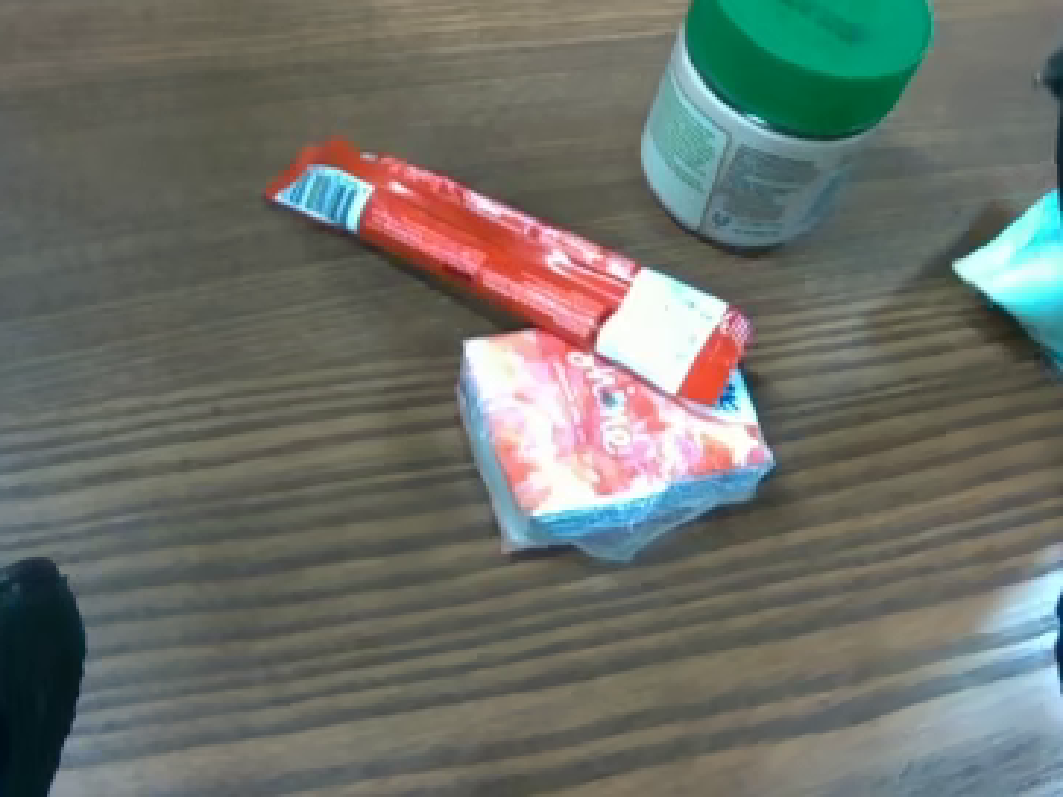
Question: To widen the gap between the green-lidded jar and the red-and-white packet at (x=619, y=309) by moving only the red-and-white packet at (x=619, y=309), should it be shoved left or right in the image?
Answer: Left.

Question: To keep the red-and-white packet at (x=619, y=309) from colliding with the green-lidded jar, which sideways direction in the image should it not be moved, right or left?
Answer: Right.

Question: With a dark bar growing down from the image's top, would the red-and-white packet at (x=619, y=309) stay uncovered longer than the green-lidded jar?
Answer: Yes.

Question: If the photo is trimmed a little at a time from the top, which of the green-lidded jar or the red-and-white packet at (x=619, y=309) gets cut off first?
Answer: The green-lidded jar.

